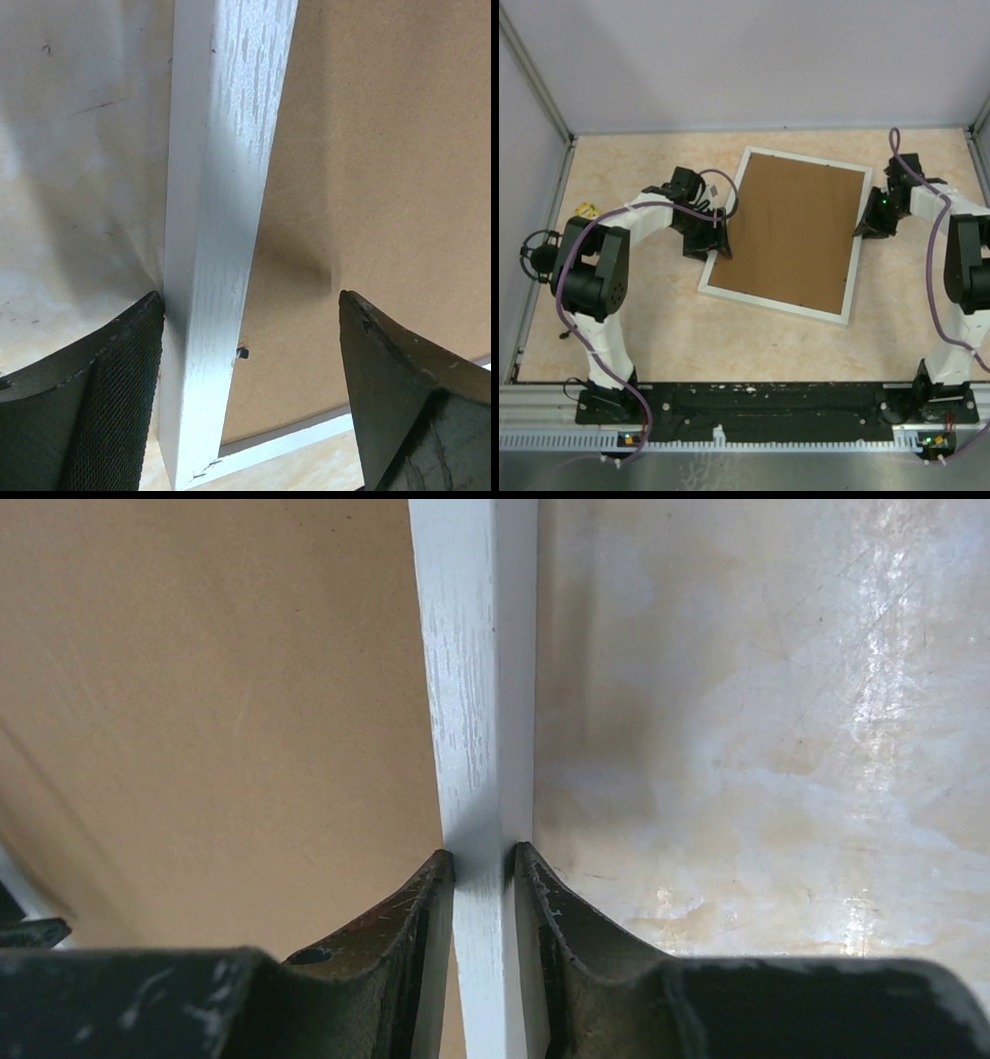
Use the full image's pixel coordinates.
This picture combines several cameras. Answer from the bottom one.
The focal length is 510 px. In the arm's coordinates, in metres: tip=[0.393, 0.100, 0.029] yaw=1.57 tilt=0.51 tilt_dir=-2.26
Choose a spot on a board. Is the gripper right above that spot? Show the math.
Board: pixel (209, 708)
Going straight down, the gripper lands at: (482, 851)
Offset right in the image ~ -0.117 m
Offset up in the image ~ 0.020 m
Image right, in the arm's axes = (cos(yaw), sin(yaw)) = (cos(1.57), sin(1.57)) = (0.001, 1.000)
Image up, in the arm's axes = (-sin(yaw), cos(yaw)) = (-1.000, 0.001)
Move = offset right * image right + offset up * image up = -0.117 * (0.001, 1.000) + 0.020 * (-1.000, 0.001) = (-0.020, -0.117) m
New position = tip + move = (0.393, 0.100) + (-0.020, -0.117) = (0.373, -0.017) m
Distance to move = sqrt((-0.020)**2 + (-0.117)**2) = 0.119 m
Lined up (within 0.02 m)? 0.119 >= 0.02, so no
